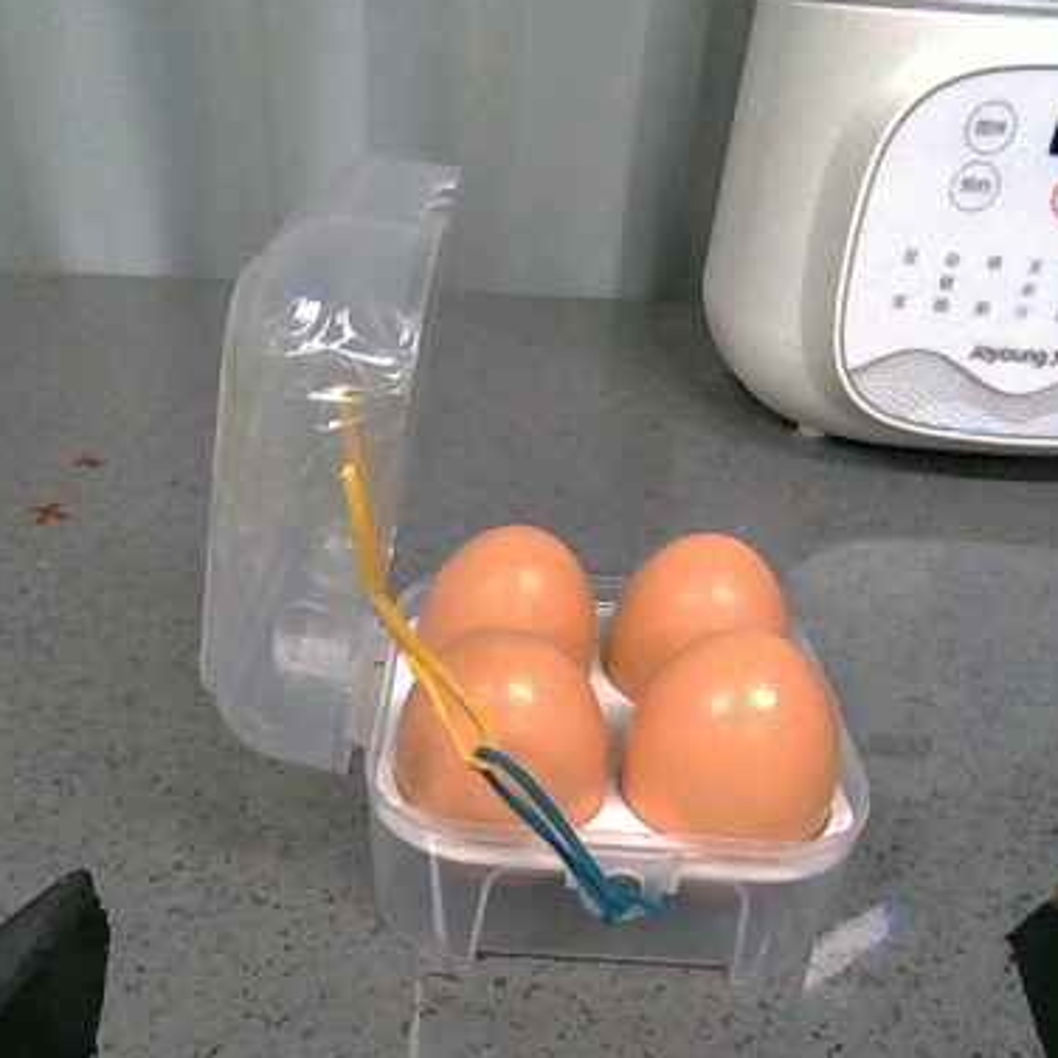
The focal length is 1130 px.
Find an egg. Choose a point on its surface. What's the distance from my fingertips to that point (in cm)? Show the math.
Where the fingertips would meet: pixel (561, 915), depth: about 10.2 cm
Egg: pixel (735, 724), depth: about 21.0 cm
Ahead = object depth - fingertip depth = 21.0 - 10.2 = 10.8 cm
Right of the fingertips: about 4.2 cm
Down from the fingertips: about -1.3 cm
Straight-line distance = sqrt(ahead^2 + right^2 + down^2) = sqrt(10.8^2 + 4.2^2 + (-1.3)^2) = 11.7 cm
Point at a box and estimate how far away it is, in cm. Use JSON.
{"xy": [305, 673], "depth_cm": 19.9}
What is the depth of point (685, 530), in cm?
41.4
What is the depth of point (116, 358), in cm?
55.5
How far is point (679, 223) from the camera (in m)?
0.675
